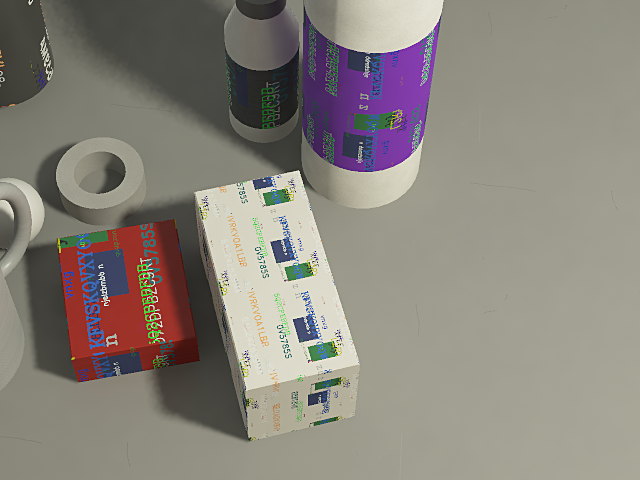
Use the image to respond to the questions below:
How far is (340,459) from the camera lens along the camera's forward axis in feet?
2.38

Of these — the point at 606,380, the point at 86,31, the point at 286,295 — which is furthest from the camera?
the point at 86,31

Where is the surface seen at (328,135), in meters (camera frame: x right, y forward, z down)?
(0.005, 0.762, -0.061)

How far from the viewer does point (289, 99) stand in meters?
0.81

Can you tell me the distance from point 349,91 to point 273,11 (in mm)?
72

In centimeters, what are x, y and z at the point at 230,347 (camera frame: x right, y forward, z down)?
(-4.9, 71.3, 5.9)

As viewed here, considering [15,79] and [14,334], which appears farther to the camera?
[15,79]

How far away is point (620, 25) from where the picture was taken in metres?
0.90

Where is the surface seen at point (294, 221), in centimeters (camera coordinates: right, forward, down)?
(-1.4, 72.8, -1.0)

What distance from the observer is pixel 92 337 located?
0.73 m

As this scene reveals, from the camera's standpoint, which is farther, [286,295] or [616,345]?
[616,345]

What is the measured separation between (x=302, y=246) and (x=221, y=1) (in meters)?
0.26

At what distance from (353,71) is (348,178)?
3.99 inches

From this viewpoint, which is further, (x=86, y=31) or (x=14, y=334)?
(x=86, y=31)

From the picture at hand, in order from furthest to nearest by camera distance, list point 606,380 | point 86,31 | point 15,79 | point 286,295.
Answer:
point 86,31
point 15,79
point 606,380
point 286,295

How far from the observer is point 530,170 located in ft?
2.73

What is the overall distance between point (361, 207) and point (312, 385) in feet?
0.53

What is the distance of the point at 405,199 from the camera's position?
82.0 centimetres

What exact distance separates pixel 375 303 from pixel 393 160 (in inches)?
3.41

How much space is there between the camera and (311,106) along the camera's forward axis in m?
0.76

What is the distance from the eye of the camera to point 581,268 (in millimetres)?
795

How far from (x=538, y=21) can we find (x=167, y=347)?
0.36 metres

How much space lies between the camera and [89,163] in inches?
32.19
